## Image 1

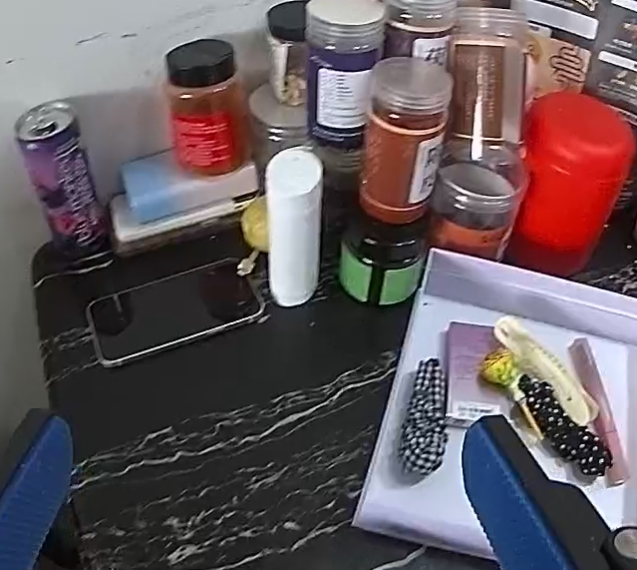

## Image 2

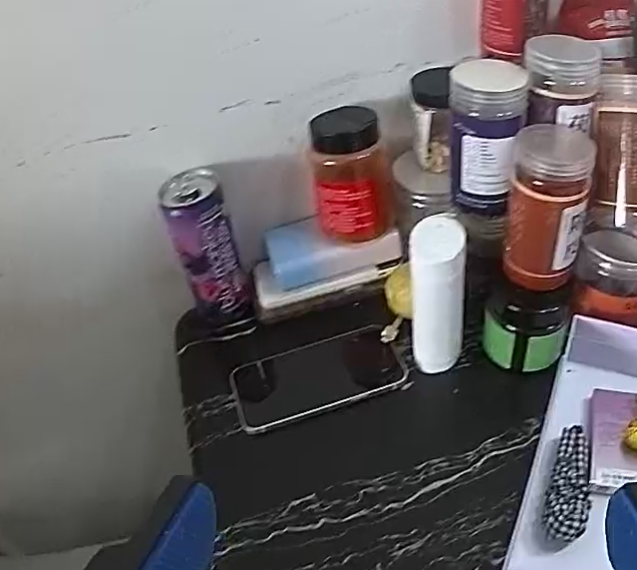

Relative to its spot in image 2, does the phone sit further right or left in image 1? left
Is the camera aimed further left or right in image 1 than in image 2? right
